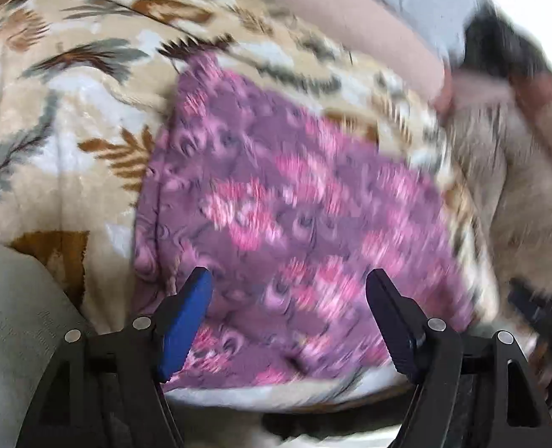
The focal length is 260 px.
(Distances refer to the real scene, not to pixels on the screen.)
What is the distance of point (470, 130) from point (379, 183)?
656mm

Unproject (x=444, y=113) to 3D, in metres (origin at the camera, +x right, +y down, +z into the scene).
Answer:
(0.592, -0.384, 0.709)

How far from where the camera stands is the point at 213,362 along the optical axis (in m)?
0.173

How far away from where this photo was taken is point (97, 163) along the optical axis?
0.173 meters

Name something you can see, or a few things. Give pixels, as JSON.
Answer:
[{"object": "leaf-patterned blanket", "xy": [60, 102]}, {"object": "grey-clad knee", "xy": [6, 313]}]

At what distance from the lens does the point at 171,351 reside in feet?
0.227

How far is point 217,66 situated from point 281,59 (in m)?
0.243

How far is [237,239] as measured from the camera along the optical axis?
0.648 feet

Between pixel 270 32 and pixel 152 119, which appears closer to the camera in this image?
pixel 152 119

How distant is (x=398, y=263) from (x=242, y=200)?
7.41 inches

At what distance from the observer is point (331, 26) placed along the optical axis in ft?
1.680

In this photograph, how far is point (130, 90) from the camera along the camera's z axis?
8.62 inches

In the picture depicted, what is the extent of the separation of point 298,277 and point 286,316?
34mm

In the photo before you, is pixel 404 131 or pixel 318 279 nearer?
pixel 318 279

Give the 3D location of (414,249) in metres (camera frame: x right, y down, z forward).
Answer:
(0.174, 0.034, 0.294)

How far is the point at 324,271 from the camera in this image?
0.712ft

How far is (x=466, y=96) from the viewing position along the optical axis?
26.57 inches

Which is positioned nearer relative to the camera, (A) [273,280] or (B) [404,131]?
(A) [273,280]
